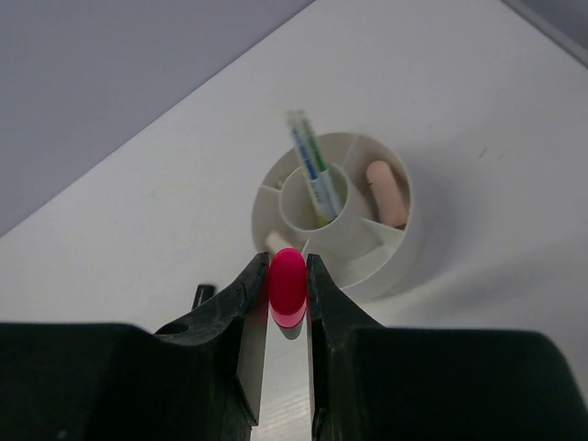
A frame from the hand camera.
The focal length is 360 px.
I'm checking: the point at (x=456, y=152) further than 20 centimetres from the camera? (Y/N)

Y.

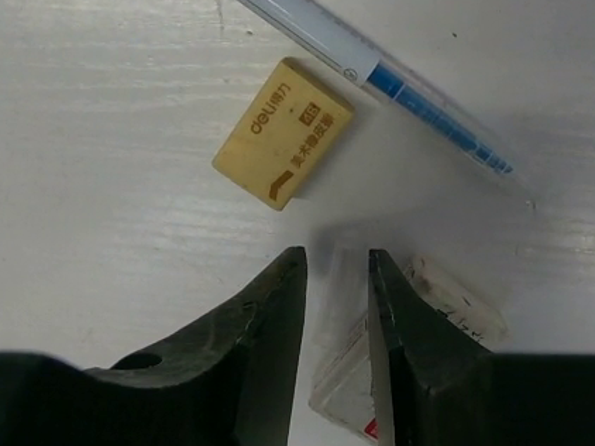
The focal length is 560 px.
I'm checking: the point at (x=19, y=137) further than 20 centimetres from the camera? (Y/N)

N.

